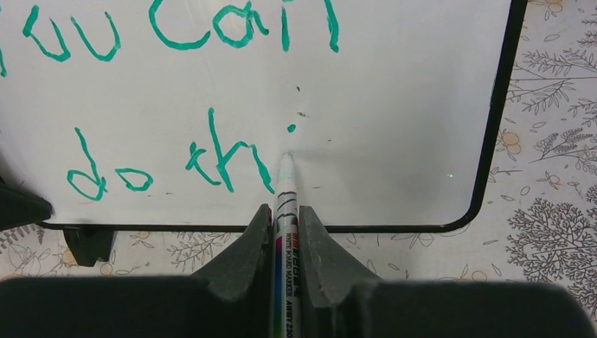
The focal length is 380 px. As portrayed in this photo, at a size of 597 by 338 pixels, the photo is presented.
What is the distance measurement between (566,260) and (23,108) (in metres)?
0.326

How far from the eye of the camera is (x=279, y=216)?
139mm

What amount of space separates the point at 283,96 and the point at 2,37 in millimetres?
146

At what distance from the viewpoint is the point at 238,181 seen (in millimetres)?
215

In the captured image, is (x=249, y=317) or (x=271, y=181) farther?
(x=271, y=181)

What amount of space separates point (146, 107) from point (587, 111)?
28.2 centimetres

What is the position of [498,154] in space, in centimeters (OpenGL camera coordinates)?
(13.4, 1.0, -25.3)

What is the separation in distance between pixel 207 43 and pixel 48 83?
0.095m

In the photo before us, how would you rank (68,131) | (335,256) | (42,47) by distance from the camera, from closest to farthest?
(335,256) < (42,47) < (68,131)

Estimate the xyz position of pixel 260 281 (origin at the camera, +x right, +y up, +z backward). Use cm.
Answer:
(-0.9, -2.5, -8.4)

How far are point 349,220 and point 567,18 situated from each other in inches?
9.12

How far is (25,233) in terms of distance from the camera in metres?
0.290

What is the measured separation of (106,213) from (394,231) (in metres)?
0.187

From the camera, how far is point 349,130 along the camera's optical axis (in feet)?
0.617

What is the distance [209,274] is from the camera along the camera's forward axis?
79 millimetres

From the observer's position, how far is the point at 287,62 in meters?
0.171

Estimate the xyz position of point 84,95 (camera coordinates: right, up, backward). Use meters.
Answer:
(-0.115, 0.039, -0.196)

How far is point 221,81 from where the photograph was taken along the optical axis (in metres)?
0.181

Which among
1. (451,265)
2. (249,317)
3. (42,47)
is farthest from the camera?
(451,265)

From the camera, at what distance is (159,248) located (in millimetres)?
267

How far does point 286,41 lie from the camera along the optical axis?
0.544 ft

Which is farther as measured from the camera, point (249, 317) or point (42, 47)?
point (42, 47)

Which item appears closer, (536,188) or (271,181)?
(271,181)
